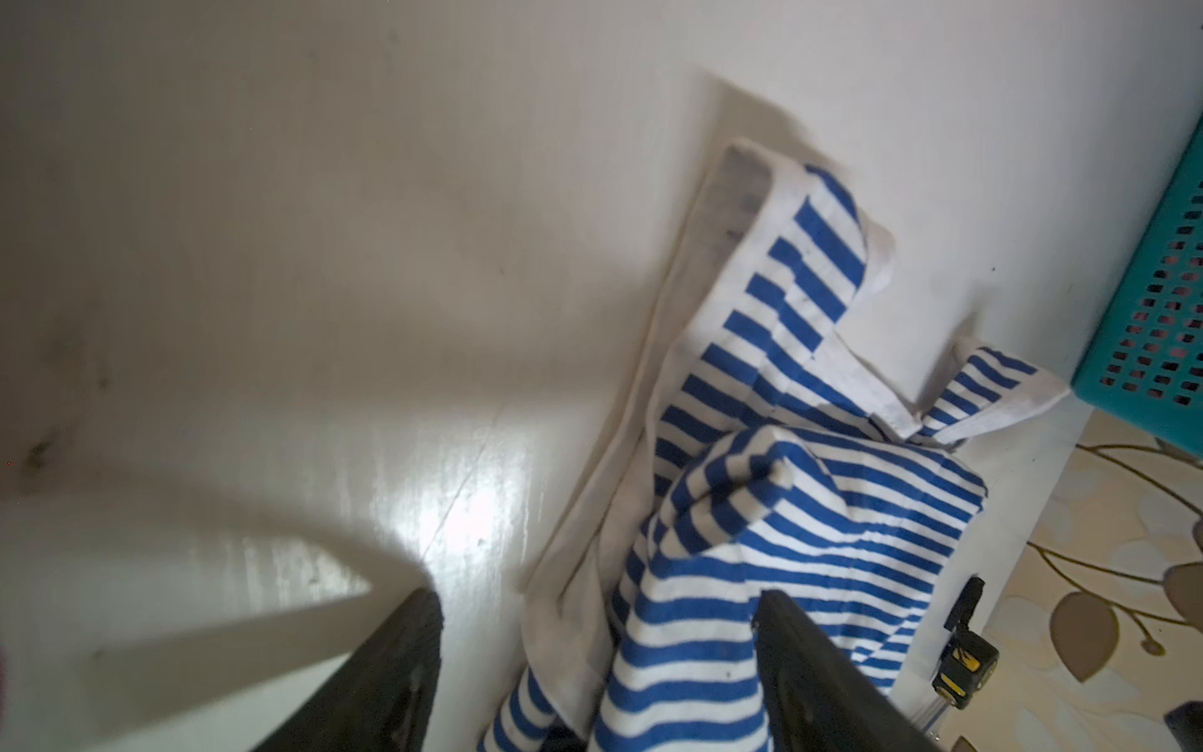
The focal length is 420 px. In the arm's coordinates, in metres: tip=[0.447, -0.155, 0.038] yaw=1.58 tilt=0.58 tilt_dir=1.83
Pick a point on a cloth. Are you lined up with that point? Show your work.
Cloth: pixel (841, 463)
Going straight down, the gripper lands at: (548, 552)
Gap right in the picture ≈ 0.104 m
Gap up in the picture ≈ 0.003 m
Picture right, in the arm's axes = (cos(yaw), sin(yaw)) = (cos(1.58), sin(1.58)) = (-0.009, 1.000)
Picture up, in the arm's axes = (-sin(yaw), cos(yaw)) = (-1.000, -0.009)
Move = gap right × picture right + gap up × picture up = 0.104 × (-0.009, 1.000) + 0.003 × (-1.000, -0.009) = (-0.004, 0.104) m
Goal = tip + move = (0.447, -0.155) + (-0.004, 0.104) = (0.443, -0.051) m
Length of the move = √((-0.004)² + 0.104²) = 0.104 m
Lined up (within 0.02 m)? 0.104 ≥ 0.02, so no
